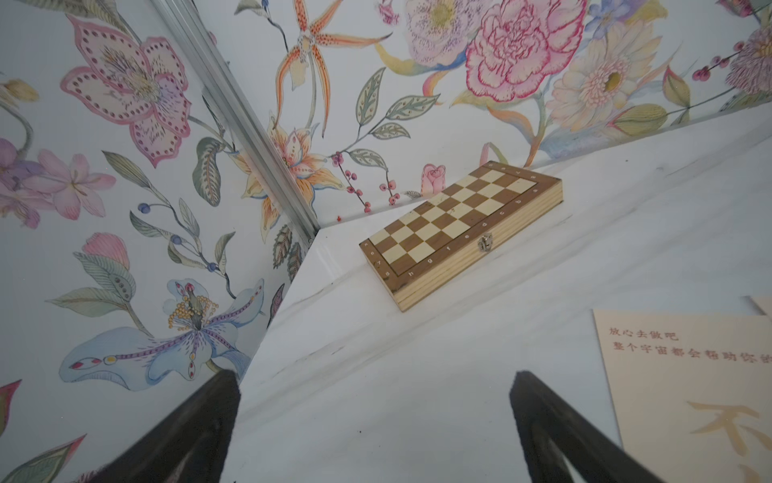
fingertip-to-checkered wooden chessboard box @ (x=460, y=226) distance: 25.8 centimetres.
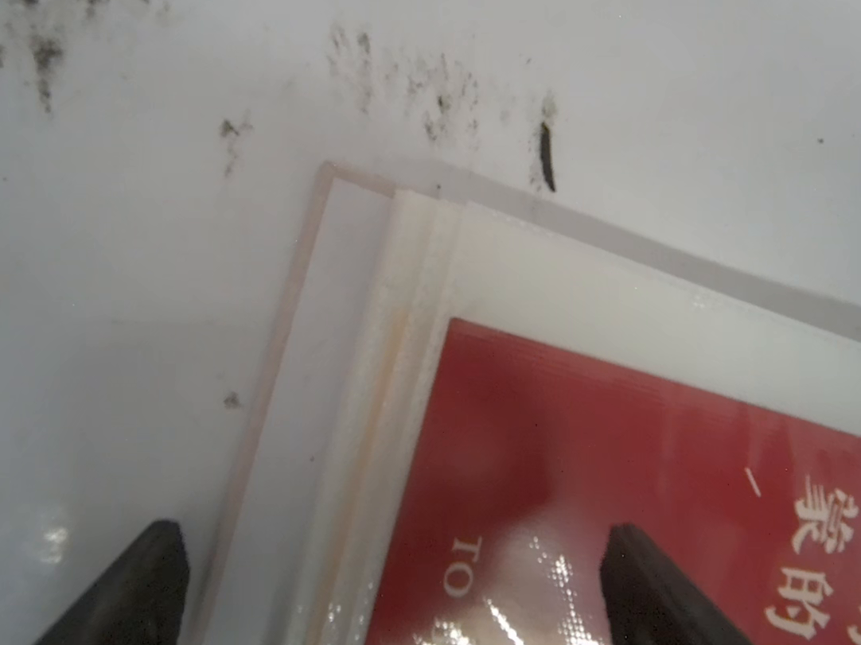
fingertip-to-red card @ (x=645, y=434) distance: 5.6 centimetres.
